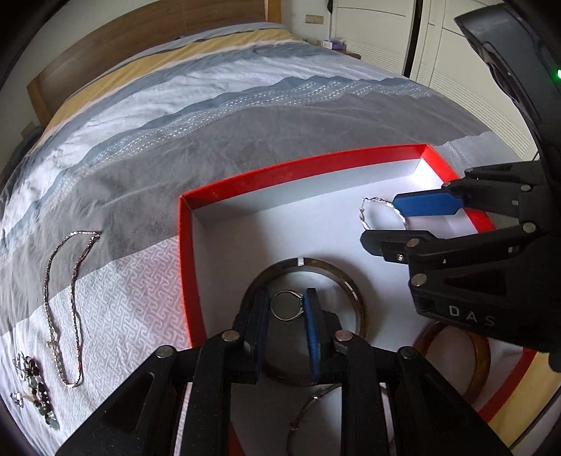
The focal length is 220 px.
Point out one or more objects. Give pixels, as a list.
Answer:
- small silver ring (286, 305)

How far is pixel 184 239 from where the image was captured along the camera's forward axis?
108 mm

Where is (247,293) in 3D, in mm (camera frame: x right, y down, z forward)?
(-21, 30, 117)

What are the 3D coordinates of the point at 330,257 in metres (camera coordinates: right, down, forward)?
(0.028, 0.012, 0.134)

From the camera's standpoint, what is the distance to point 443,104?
0.325m

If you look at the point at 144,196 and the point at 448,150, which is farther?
the point at 448,150

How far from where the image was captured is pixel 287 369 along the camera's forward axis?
0.102 m

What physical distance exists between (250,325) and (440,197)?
0.136m

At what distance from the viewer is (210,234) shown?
13.9 centimetres

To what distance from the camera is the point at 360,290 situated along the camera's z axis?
123 mm

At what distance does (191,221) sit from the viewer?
126 millimetres

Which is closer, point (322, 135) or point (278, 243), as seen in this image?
point (278, 243)

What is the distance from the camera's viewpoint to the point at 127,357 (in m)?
0.095

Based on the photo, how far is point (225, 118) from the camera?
236mm

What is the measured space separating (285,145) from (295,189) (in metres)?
0.074

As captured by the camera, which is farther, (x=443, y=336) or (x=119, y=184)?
(x=119, y=184)

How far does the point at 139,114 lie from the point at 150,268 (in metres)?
0.347

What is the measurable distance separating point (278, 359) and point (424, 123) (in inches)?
13.77
